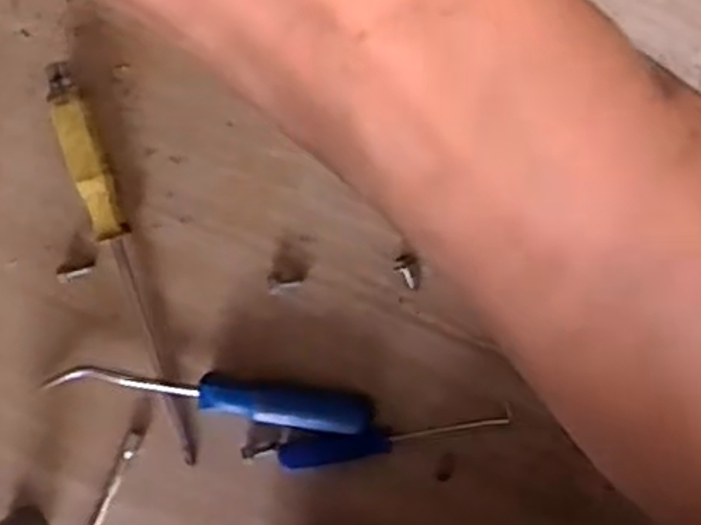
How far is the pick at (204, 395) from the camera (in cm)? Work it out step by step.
Opposite edges: (55, 374), (375, 420)
True span across the view: about 18.8 cm
Span in pixels = sqrt((375 - 55)^2 + (420 - 374)^2) = 323 px
Focal length: about 960 px
Depth = focal length * true span / span in pixels = 960 * 18.8 / 323 = 55.9 cm
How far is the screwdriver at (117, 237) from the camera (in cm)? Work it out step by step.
Opposite edges: (51, 64), (196, 456)
True span across the view: about 24.3 cm
Span in pixels = sqrt((196 - 51)^2 + (456 - 64)^2) = 418 px
Depth = focal length * true span / span in pixels = 960 * 24.3 / 418 = 55.8 cm
